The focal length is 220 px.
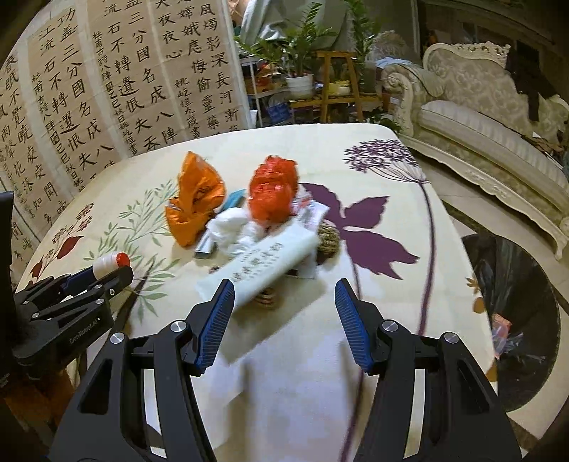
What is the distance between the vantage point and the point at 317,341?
0.129m

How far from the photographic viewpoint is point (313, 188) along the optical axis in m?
0.244

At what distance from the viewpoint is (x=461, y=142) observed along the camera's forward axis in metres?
0.976

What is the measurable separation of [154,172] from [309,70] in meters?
1.161

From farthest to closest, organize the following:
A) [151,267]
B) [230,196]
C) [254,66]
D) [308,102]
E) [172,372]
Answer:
[254,66] → [308,102] → [230,196] → [151,267] → [172,372]

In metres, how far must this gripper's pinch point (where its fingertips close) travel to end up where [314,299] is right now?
0.032

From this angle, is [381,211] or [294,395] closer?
[294,395]

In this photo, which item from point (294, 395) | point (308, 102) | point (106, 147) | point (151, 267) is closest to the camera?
point (294, 395)

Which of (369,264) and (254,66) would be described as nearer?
(369,264)

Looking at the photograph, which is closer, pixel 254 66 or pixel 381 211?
pixel 381 211

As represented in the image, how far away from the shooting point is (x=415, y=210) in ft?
0.639

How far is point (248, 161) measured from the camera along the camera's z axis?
1.029 feet

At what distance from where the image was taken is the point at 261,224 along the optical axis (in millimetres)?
174

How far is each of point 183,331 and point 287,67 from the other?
1367 mm

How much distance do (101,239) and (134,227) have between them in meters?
0.071

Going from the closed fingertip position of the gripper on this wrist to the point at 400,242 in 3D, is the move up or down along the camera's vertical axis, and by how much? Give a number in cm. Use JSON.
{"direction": "up", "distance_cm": 2.6}

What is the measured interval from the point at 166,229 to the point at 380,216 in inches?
9.17

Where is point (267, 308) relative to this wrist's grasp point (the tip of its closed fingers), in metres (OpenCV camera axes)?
(-0.014, 0.020, 0.022)

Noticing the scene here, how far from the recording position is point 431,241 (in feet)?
0.544

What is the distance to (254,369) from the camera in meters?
0.120

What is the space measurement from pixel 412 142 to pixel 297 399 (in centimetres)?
167.7

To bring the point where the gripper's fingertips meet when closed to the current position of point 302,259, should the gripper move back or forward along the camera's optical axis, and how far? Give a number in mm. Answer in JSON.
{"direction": "forward", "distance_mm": 38}

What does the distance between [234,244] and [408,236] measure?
15.1cm

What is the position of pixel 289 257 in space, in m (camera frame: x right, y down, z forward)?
(0.003, 0.018, 0.145)

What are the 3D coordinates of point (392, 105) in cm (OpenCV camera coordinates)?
(122.5, -143.1, 200.6)

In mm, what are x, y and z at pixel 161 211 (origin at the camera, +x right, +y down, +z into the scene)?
(-164, -24, 259)

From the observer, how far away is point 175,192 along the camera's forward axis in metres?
0.286
